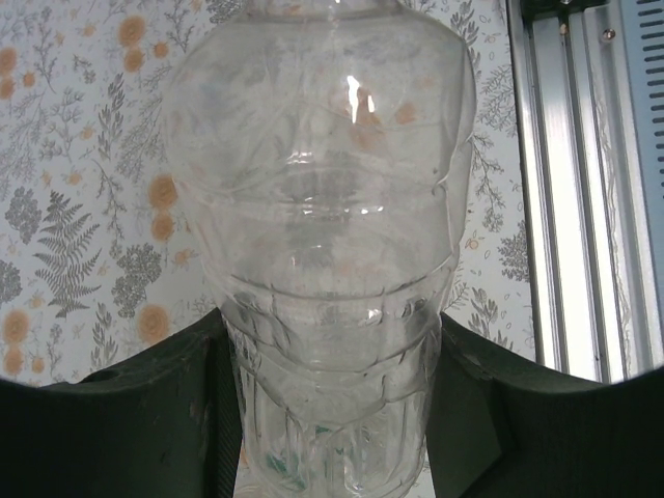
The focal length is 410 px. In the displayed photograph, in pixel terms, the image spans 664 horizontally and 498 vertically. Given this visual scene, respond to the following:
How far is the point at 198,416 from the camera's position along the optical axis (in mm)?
85

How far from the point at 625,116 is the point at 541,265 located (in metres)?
0.147

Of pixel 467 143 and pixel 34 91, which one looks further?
pixel 34 91

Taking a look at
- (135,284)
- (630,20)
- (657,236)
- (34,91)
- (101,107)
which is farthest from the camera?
(34,91)

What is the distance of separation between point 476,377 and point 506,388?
12mm

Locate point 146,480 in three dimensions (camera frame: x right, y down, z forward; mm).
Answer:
(-31, 39, 68)

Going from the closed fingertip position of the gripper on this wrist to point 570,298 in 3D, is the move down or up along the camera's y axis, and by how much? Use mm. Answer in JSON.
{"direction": "down", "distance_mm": 22}

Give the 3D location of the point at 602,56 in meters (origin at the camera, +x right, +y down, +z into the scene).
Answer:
(0.243, -0.172, 0.357)

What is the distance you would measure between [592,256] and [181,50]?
0.484 m

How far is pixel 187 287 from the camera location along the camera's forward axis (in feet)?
1.425

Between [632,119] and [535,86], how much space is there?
84mm

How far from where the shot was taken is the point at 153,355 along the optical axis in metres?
0.089

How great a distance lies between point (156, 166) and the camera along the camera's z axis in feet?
1.521

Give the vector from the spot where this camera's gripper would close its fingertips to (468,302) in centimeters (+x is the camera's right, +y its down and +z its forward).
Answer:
(12.4, 2.8, 21.1)

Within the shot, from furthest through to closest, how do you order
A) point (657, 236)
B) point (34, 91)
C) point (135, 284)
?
1. point (34, 91)
2. point (135, 284)
3. point (657, 236)

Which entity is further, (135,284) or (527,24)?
(135,284)

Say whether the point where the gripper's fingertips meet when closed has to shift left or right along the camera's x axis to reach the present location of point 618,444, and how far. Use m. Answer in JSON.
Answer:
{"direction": "right", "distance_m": 0.028}

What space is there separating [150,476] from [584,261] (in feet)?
1.212

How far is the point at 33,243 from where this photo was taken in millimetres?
497

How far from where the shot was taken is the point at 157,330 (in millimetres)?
437

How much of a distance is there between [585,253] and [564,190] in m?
0.057

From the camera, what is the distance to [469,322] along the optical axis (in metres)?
0.359

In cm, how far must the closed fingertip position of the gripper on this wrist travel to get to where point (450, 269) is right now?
24.5

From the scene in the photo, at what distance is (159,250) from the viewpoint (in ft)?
1.472

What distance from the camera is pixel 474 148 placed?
0.375 m

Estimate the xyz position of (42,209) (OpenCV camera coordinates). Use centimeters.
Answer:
(-35.6, -5.1, 50.0)

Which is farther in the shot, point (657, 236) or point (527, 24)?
point (527, 24)
